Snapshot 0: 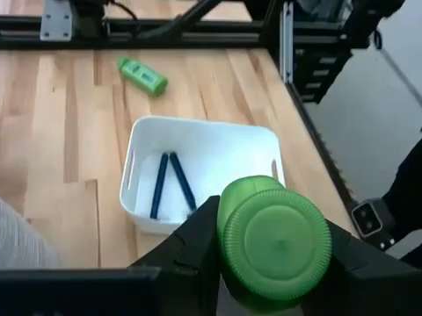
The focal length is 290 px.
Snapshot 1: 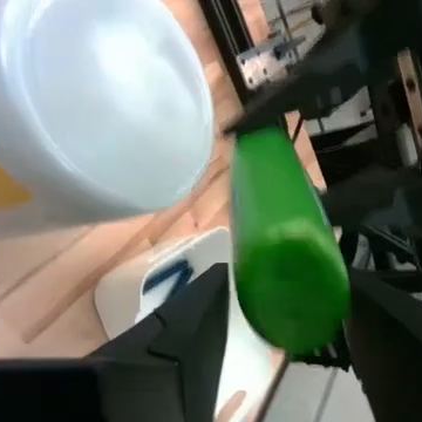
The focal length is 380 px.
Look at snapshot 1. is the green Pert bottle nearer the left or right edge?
Right
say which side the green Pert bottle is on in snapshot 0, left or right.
Left
